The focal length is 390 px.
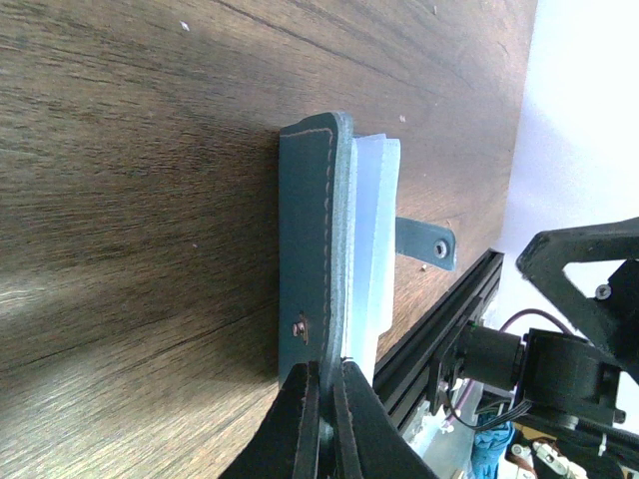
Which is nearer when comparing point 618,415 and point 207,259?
point 207,259

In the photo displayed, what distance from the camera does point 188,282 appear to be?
116 millimetres

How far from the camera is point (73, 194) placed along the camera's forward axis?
0.085 m

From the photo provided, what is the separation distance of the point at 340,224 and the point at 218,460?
0.345 feet

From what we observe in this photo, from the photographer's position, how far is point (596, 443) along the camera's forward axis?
381 mm

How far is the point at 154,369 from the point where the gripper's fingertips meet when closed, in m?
0.051

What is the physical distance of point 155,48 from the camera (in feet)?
0.311

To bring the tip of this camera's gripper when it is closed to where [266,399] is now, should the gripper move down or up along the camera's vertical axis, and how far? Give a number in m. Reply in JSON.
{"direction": "down", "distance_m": 0.030}

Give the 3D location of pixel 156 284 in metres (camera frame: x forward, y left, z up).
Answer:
(0.107, 0.046, -0.011)

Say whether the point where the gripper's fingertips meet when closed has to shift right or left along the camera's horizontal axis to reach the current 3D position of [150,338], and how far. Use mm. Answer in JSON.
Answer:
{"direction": "left", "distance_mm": 49}

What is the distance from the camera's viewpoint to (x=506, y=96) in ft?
1.625

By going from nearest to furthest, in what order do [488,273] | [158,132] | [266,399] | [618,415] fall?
1. [158,132]
2. [266,399]
3. [618,415]
4. [488,273]

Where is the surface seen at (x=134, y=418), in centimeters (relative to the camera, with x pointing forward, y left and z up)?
(10.8, 5.3, -4.9)

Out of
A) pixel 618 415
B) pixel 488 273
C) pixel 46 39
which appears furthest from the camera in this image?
pixel 488 273

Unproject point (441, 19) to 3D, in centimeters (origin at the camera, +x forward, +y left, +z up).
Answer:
(25.6, -7.8, 14.8)

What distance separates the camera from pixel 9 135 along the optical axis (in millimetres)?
73

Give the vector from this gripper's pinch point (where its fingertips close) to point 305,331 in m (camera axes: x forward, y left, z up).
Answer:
(0.030, 0.007, 0.006)

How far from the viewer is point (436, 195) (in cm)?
31.0

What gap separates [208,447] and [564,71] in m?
0.714

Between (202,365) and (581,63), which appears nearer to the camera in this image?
(202,365)

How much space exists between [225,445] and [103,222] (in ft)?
0.316

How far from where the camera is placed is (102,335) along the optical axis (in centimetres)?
9.6

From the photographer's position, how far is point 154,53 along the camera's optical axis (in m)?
0.095

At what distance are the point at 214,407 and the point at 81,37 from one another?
114 millimetres

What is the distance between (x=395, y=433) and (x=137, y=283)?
2.96 inches

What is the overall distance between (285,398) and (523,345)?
1.365 feet

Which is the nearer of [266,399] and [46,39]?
[46,39]
